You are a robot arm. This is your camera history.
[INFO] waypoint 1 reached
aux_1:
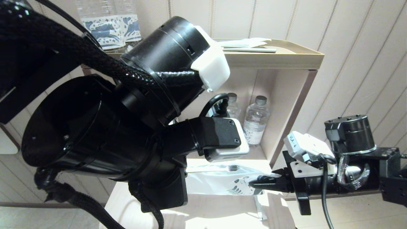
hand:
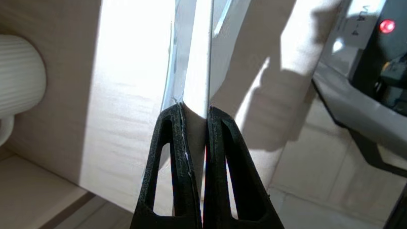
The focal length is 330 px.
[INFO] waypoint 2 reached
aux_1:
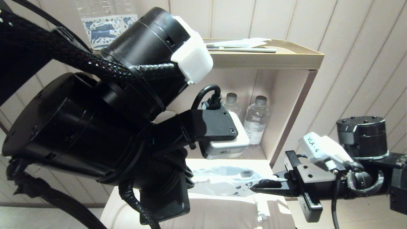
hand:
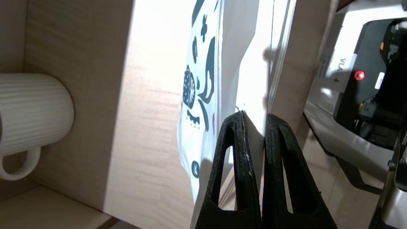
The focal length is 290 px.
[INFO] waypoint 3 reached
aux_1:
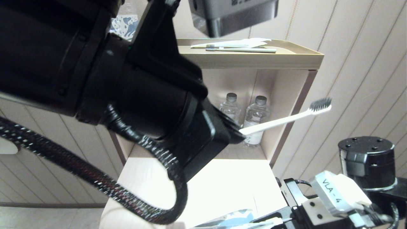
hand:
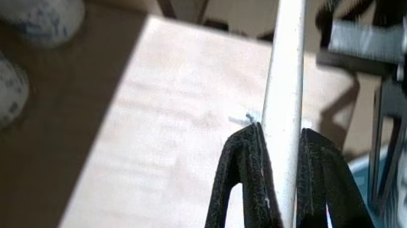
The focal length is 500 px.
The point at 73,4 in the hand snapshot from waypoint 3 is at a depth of 463 millimetres.
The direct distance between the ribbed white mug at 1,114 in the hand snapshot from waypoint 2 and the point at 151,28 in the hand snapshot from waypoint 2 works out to 172 millimetres.
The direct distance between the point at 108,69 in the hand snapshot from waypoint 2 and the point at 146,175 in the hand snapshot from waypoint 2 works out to 136 millimetres.
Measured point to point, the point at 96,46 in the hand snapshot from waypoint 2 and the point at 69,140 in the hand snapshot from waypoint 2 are 128 millimetres apart.
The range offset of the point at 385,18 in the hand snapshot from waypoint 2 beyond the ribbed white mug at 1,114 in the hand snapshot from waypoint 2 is 383 millimetres.
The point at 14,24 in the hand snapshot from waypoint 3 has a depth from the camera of 445 millimetres.
